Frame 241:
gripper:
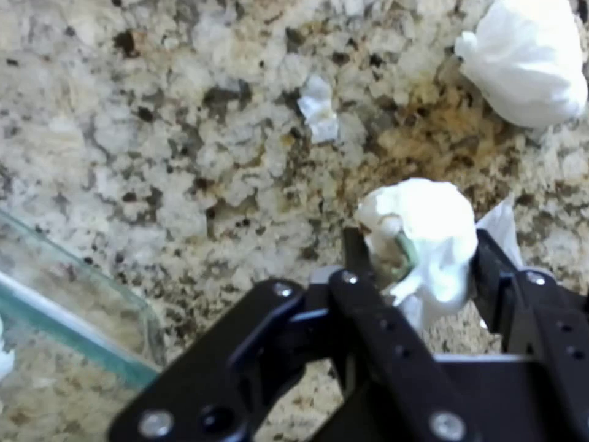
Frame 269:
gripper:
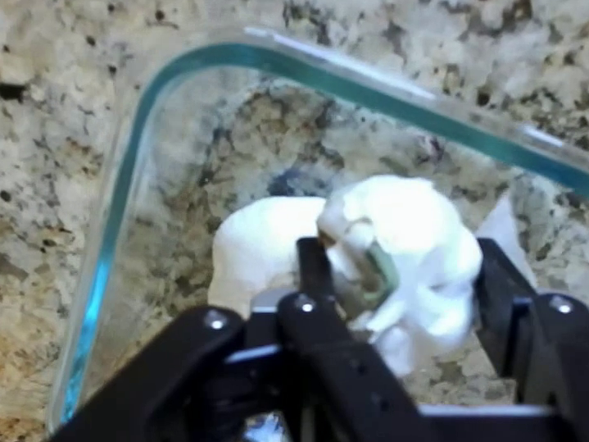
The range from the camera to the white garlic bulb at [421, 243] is 14 cm.
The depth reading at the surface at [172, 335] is 11 cm.
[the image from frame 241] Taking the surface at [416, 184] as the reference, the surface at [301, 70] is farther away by 4 cm.
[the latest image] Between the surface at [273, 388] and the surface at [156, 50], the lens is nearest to the surface at [273, 388].
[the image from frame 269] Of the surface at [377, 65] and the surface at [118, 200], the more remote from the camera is the surface at [377, 65].
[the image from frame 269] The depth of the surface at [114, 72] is 20 cm.
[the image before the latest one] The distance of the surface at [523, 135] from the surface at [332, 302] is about 14 cm.
